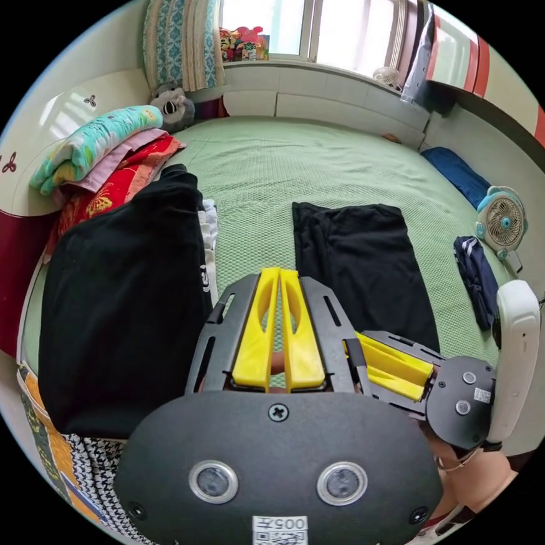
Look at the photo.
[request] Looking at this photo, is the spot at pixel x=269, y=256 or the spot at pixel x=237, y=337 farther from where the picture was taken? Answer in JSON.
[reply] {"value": "spot at pixel x=269, y=256"}
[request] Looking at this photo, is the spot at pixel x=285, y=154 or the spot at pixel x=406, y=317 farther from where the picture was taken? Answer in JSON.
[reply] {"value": "spot at pixel x=285, y=154"}
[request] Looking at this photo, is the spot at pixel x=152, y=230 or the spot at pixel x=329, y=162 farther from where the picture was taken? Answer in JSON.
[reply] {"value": "spot at pixel x=329, y=162"}
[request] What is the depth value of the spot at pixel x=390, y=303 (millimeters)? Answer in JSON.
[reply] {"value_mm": 269}
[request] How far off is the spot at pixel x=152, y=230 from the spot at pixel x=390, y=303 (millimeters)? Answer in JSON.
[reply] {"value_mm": 379}
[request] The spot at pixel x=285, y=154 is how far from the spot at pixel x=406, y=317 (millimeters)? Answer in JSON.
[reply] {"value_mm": 641}
